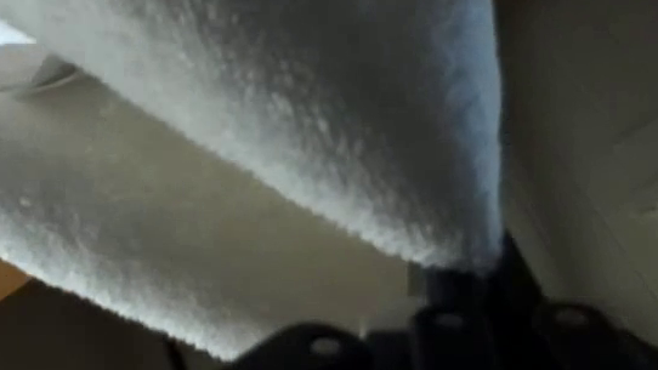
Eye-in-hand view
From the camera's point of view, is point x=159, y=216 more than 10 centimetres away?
Yes
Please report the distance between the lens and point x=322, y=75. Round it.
15 centimetres
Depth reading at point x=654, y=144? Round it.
130 centimetres
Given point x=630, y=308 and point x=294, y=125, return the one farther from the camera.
Point x=630, y=308
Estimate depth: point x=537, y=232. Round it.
135 centimetres
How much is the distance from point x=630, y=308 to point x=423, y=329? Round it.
122 centimetres
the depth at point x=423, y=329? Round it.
13 centimetres
